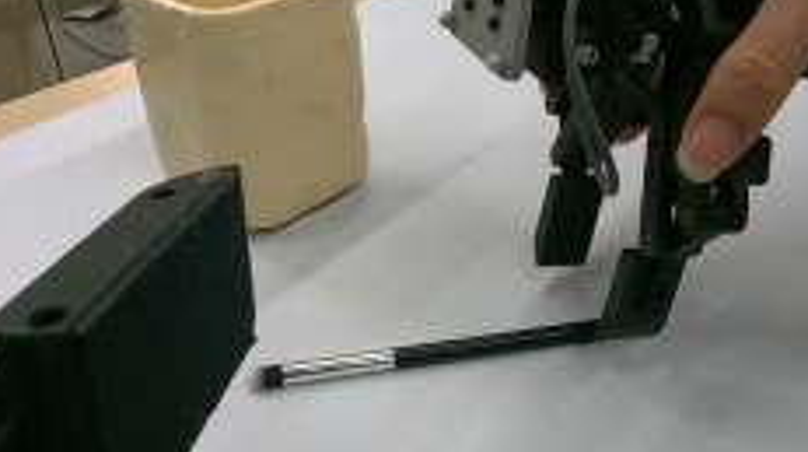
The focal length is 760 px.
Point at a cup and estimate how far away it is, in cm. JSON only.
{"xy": [250, 99], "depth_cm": 31.4}
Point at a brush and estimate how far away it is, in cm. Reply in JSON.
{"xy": [431, 348], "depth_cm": 28.5}
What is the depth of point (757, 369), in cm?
28.2
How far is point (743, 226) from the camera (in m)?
0.238
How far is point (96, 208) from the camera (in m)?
0.373
